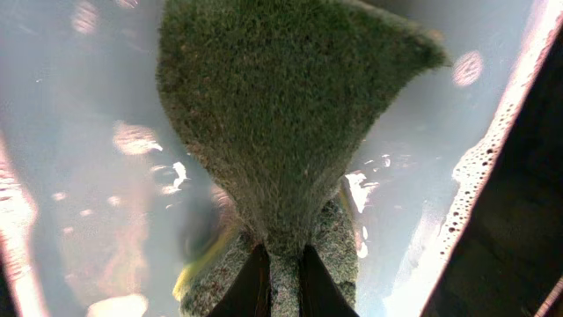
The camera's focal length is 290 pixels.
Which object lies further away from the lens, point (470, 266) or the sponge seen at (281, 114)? point (470, 266)
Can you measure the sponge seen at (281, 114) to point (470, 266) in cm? 9
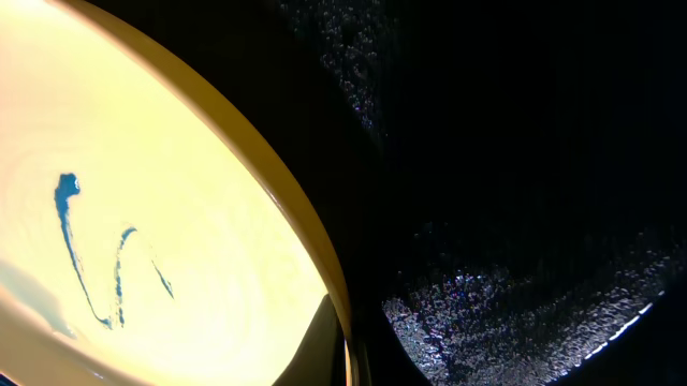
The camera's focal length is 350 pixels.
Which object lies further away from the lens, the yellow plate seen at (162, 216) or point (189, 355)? point (189, 355)
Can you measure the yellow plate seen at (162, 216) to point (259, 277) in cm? 3
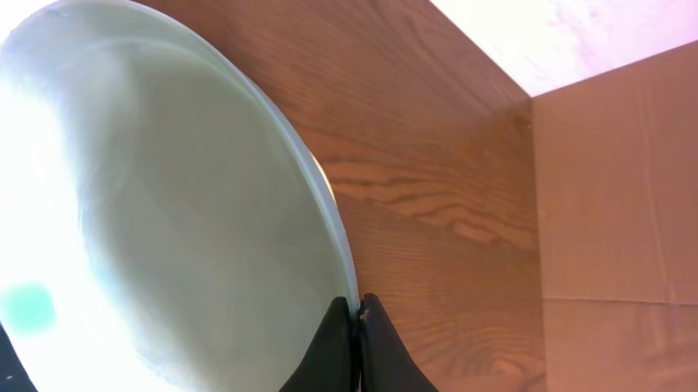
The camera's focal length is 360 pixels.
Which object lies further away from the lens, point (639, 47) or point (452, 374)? point (639, 47)
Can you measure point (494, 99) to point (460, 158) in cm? 18
